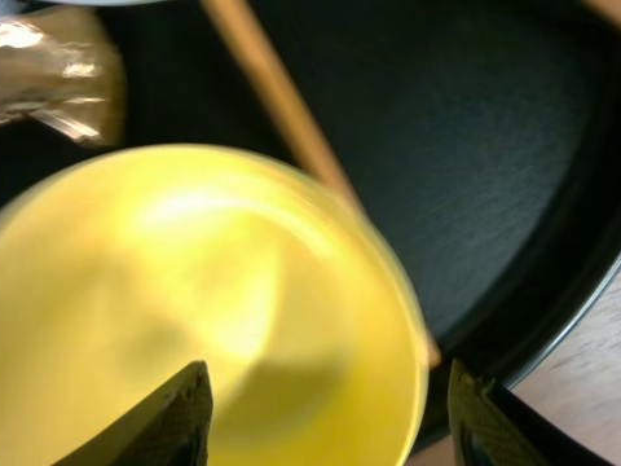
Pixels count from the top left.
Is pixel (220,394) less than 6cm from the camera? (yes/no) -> no
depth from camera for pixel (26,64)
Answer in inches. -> 4.7in
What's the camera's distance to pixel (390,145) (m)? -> 0.145m
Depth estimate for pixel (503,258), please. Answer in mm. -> 150mm
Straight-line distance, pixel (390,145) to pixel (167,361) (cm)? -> 10.9cm
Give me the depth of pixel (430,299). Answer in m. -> 0.153m
